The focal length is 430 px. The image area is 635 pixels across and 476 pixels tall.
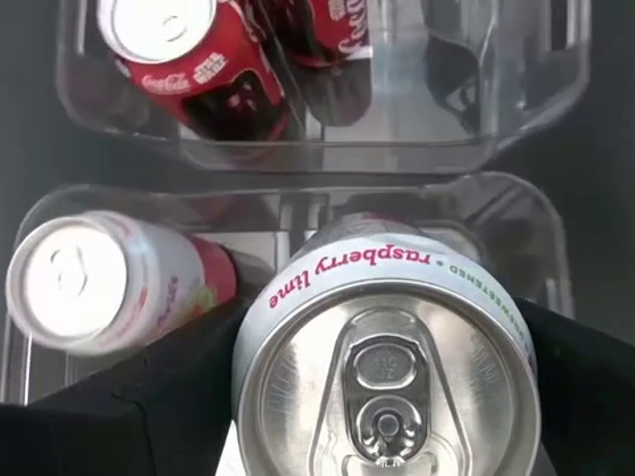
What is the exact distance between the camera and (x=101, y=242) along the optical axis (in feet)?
0.62

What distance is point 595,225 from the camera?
0.892 feet

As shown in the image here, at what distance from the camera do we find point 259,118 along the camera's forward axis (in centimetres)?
25.6

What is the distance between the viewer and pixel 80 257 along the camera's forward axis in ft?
0.61

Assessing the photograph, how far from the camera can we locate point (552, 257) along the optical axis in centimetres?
27.4

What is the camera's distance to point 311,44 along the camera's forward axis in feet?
0.90

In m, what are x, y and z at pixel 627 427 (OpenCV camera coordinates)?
(0.048, 0.030, 0.063)

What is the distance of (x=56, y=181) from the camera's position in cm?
34.6

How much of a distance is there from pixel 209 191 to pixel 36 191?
14.4cm

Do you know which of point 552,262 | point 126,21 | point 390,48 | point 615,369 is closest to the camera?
point 615,369

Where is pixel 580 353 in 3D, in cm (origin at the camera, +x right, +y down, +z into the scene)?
(4.7, 2.1, 7.3)

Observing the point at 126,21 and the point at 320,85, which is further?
the point at 320,85

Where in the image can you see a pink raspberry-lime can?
(385, 356)

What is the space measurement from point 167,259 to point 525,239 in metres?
0.22

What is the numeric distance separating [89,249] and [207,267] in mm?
68

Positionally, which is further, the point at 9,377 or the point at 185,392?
the point at 9,377

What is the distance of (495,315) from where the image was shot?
82 mm

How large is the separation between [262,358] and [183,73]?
0.16m
